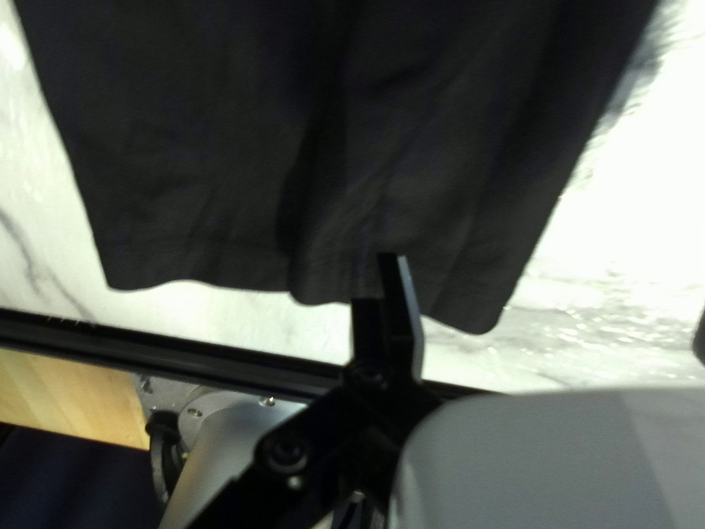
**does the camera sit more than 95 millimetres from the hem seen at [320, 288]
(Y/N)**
Y

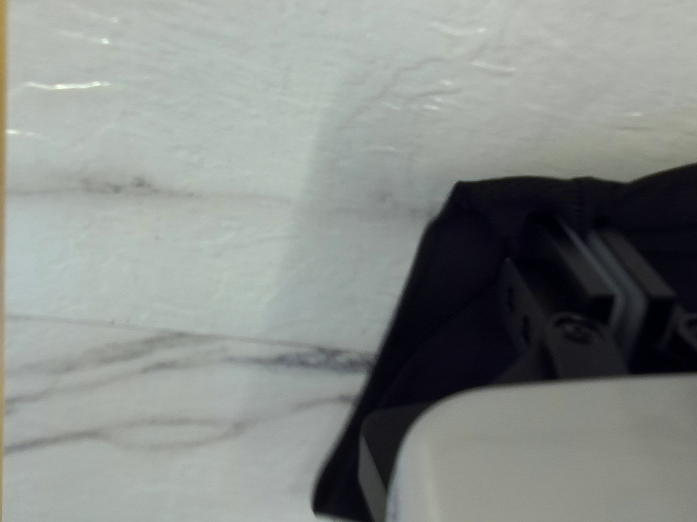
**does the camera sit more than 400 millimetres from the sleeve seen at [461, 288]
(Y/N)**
N

